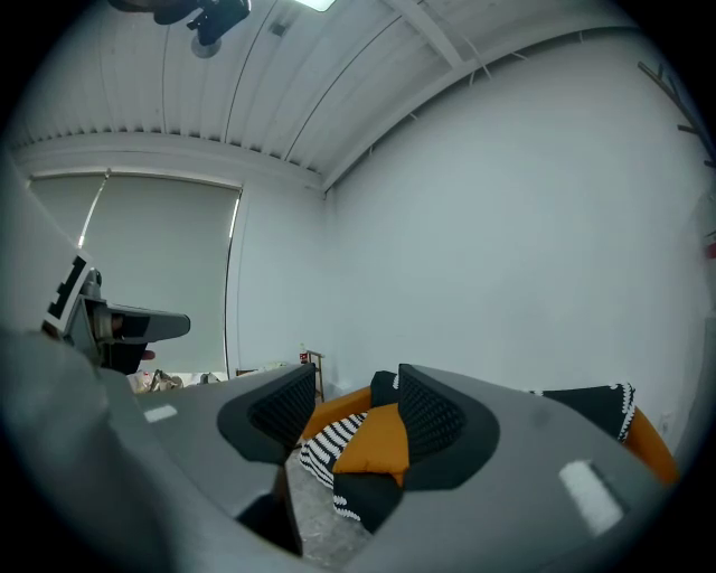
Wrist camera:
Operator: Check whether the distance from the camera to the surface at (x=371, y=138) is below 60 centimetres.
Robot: no
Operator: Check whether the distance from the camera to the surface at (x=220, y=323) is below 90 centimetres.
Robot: no
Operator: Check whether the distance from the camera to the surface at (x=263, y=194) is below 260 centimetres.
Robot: yes
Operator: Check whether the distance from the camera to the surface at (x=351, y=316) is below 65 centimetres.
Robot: no
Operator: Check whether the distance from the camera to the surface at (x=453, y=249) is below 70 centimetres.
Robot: no
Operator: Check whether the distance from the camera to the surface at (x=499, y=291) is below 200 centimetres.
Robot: yes
